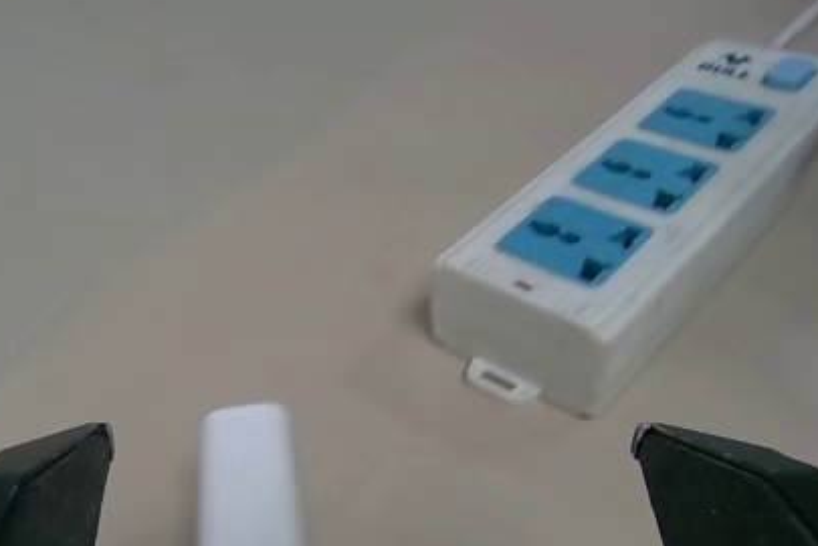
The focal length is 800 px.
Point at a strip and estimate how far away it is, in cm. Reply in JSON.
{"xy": [649, 215], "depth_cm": 24.3}
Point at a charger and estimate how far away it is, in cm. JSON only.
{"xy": [251, 536], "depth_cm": 18.4}
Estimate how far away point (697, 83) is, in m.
0.29
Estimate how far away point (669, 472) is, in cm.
9.8
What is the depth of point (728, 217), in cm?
24.4
